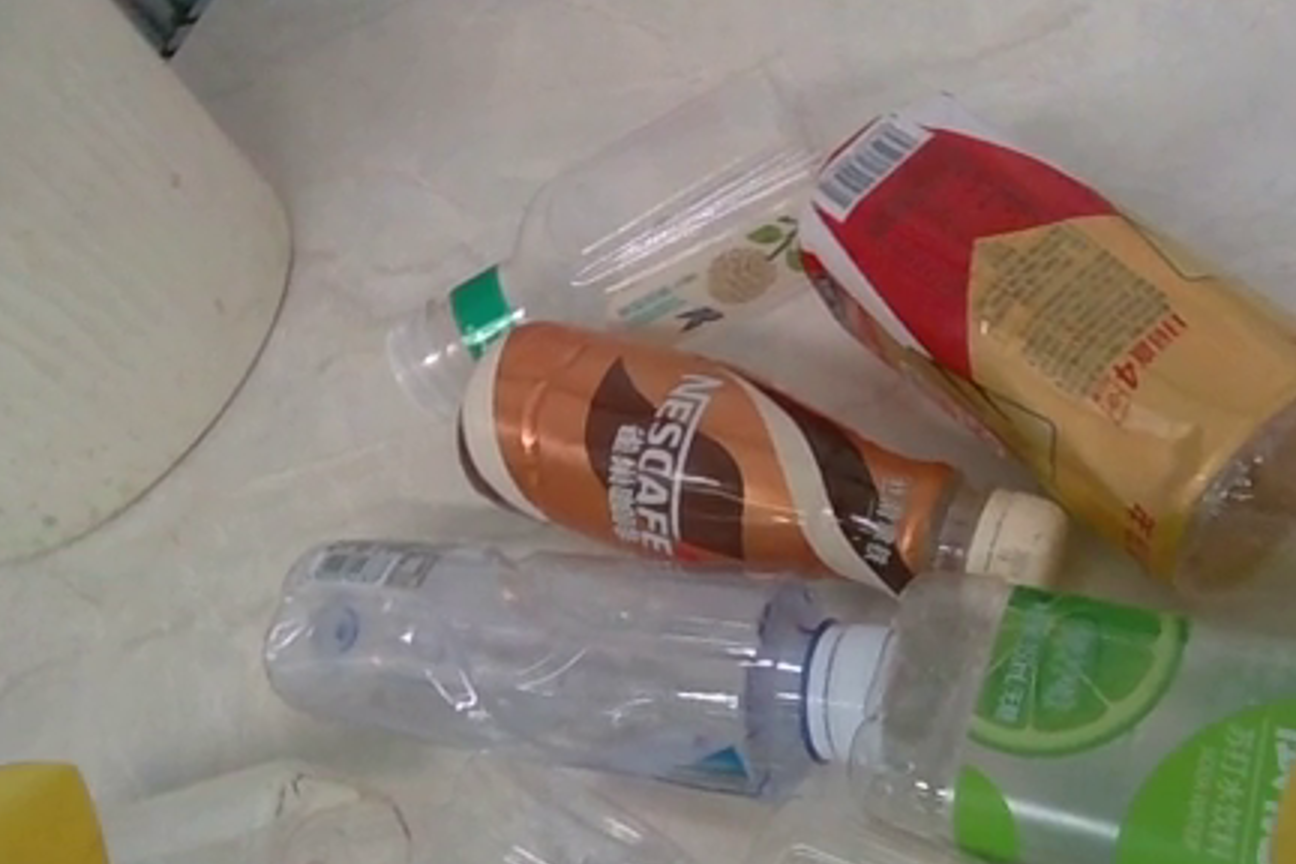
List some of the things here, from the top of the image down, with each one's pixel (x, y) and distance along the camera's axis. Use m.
- clear plastic bottle: [688, 220], 0.355 m
- brown Nescafe bottle: [682, 457], 0.302 m
- clear plastic bottle: [613, 664], 0.285 m

